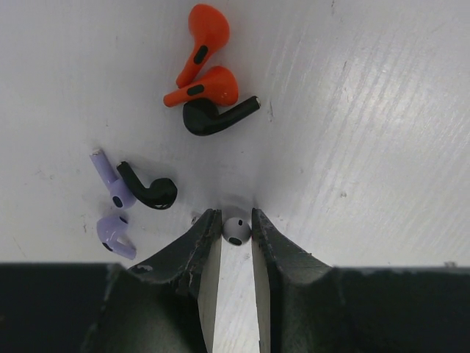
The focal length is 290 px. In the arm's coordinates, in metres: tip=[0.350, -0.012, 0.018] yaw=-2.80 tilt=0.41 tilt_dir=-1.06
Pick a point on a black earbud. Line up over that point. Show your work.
Black earbud: at (203, 120)
Where the gripper would land: (235, 214)
Gap right in the image ≈ -0.013 m
Gap up in the image ≈ 0.051 m
Image right, in the arm's axes = (cos(yaw), sin(yaw)) = (cos(-2.80), sin(-2.80)) = (-0.942, -0.335)
Image up, in the arm's axes = (-sin(yaw), cos(yaw)) = (0.335, -0.942)
Move = gap right * image right + gap up * image up = -0.013 * (-0.942, -0.335) + 0.051 * (0.335, -0.942) = (0.029, -0.044) m
New position = tip + move = (0.350, -0.012) + (0.029, -0.044) = (0.379, -0.056) m
Length of the move = sqrt(0.029^2 + (-0.044)^2) = 0.053 m
Lined up before moving (within 0.02 m)? 0.053 >= 0.02, so no
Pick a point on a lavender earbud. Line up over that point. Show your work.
Lavender earbud: at (111, 227)
Where the gripper would land: (235, 214)
Gap right in the image ≈ -0.067 m
Gap up in the image ≈ -0.010 m
Image right, in the arm's axes = (cos(yaw), sin(yaw)) = (cos(-2.80), sin(-2.80)) = (-0.942, -0.335)
Image up, in the arm's axes = (-sin(yaw), cos(yaw)) = (0.335, -0.942)
Move = gap right * image right + gap up * image up = -0.067 * (-0.942, -0.335) + (-0.010) * (0.335, -0.942) = (0.060, 0.032) m
New position = tip + move = (0.350, -0.012) + (0.060, 0.032) = (0.410, 0.020) m
Length of the move = sqrt(0.060^2 + 0.032^2) = 0.068 m
Lined up before moving (within 0.02 m)? 0.068 >= 0.02, so no
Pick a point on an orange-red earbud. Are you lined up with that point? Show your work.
Orange-red earbud: at (209, 29)
Where the gripper would land: (235, 214)
Gap right in the image ≈ -0.009 m
Gap up in the image ≈ 0.086 m
Image right, in the arm's axes = (cos(yaw), sin(yaw)) = (cos(-2.80), sin(-2.80)) = (-0.942, -0.335)
Image up, in the arm's axes = (-sin(yaw), cos(yaw)) = (0.335, -0.942)
Move = gap right * image right + gap up * image up = -0.009 * (-0.942, -0.335) + 0.086 * (0.335, -0.942) = (0.037, -0.078) m
New position = tip + move = (0.350, -0.012) + (0.037, -0.078) = (0.387, -0.090) m
Length of the move = sqrt(0.037^2 + (-0.078)^2) = 0.086 m
Lined up (within 0.02 m)? 0.086 >= 0.02, so no
